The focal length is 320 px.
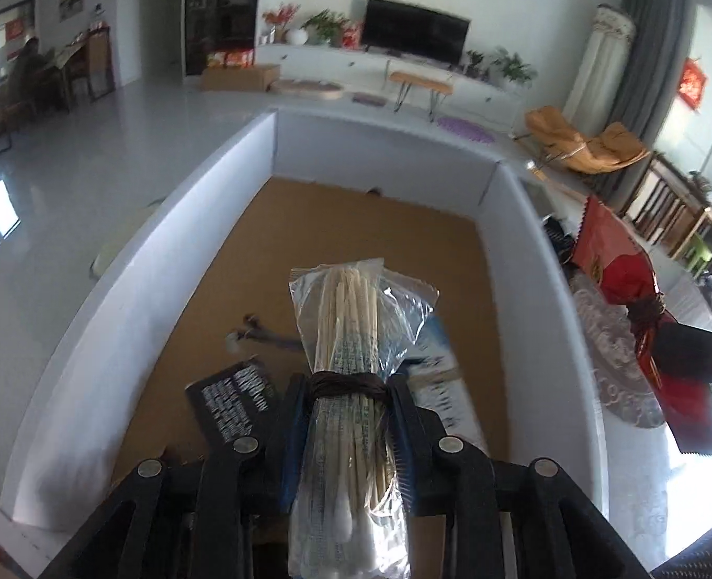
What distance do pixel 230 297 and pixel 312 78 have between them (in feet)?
9.505

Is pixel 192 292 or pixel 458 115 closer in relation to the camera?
pixel 192 292

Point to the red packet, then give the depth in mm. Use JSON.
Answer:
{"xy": [613, 259], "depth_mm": 359}

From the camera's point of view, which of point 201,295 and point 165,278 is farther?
point 201,295

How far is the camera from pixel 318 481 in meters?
0.082

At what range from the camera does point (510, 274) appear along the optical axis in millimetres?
309

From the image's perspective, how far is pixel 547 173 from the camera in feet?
6.675

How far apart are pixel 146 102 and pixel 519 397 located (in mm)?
3465

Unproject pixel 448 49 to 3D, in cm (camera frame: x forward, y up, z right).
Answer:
(217.0, 210.7, 82.5)

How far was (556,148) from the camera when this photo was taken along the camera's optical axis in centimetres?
168.5

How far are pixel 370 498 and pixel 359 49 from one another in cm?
309.4

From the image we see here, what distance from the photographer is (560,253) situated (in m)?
0.424

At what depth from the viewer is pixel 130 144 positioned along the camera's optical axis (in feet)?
5.527

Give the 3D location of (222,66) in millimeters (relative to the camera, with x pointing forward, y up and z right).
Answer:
(2228, 2045, -1175)

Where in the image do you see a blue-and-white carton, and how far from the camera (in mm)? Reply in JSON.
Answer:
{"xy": [435, 357], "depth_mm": 262}

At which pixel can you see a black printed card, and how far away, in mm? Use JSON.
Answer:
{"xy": [230, 395], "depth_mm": 200}

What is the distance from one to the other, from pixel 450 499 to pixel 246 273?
0.284 meters

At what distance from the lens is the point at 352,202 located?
0.414m

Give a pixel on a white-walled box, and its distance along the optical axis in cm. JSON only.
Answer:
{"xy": [383, 148], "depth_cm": 39.6}

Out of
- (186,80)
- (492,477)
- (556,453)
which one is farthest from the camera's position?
(186,80)

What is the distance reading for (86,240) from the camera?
1104 mm
